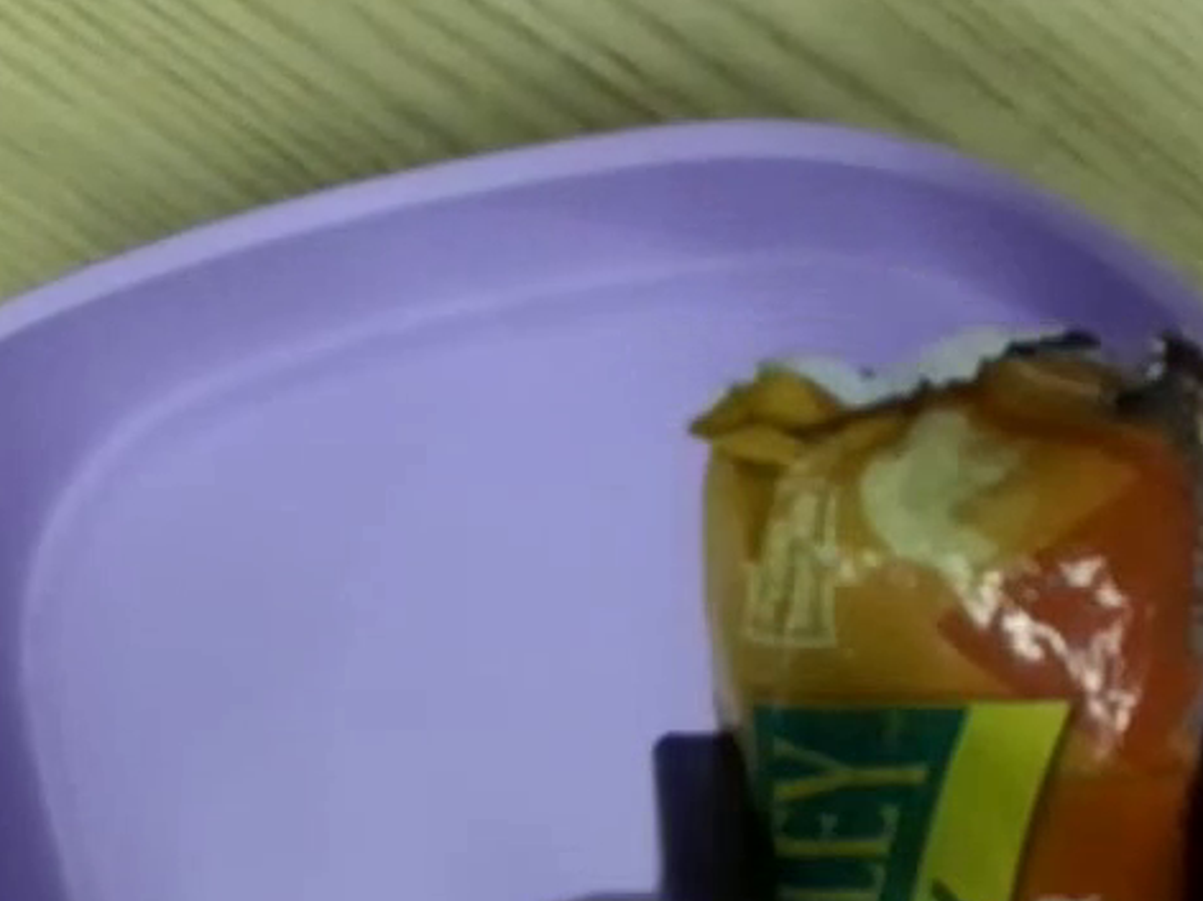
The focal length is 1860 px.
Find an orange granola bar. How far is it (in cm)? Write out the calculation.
Pixel: (959, 539)
Opposite edges: (743, 756), (1187, 806)
Span in pixels = sqrt((1187 - 743)^2 + (806 - 756)^2) = 447 px
Physical span: about 3.5 cm
Depth = focal length * physical span / span in pixels = 1860 * 3.5 / 447 = 14.6 cm
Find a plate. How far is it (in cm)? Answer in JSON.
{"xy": [335, 593], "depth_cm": 23.1}
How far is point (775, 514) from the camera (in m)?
0.146
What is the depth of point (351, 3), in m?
0.209
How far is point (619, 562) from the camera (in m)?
0.219
